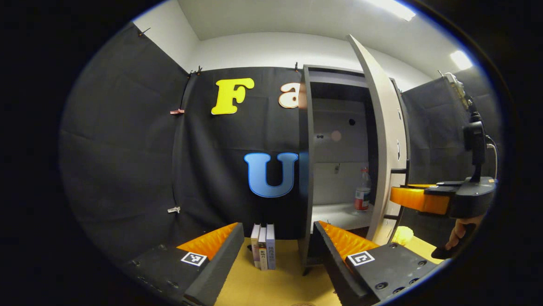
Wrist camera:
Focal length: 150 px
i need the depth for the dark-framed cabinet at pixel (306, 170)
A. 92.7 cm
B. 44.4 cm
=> B
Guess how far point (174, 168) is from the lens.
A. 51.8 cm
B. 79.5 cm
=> B
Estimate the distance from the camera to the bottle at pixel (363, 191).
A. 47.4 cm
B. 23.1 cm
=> A
